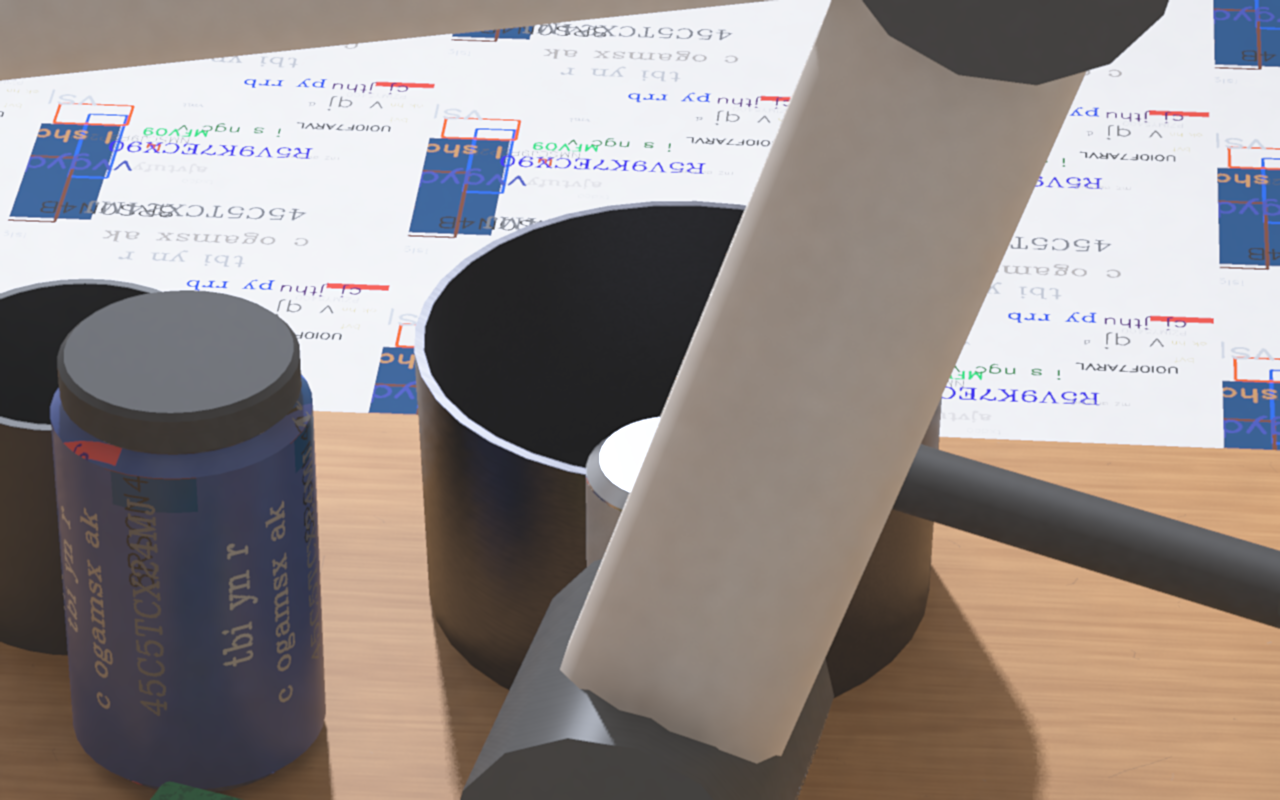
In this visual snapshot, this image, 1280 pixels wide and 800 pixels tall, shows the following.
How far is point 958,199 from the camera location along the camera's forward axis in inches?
48.80

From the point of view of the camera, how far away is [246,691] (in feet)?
5.378

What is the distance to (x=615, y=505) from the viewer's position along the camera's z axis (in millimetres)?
1564

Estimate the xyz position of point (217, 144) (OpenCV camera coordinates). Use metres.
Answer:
(-0.255, -0.154, 3.222)

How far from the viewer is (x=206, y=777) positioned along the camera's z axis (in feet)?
5.419

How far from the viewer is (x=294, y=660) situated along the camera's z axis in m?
1.648

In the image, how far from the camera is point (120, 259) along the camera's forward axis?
3110mm

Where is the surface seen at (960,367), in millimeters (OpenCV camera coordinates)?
(181, -18, 3010)

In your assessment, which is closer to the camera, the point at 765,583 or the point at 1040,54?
the point at 1040,54

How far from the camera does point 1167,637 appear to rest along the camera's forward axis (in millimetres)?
1732

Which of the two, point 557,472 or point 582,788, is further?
point 557,472

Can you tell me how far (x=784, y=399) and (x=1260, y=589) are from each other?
31.1cm

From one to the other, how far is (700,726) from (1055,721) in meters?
0.374

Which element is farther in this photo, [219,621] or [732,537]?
[219,621]

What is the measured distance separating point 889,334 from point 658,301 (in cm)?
53.5

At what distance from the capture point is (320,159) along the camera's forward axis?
10.520 feet

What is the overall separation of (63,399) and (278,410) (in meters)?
0.065
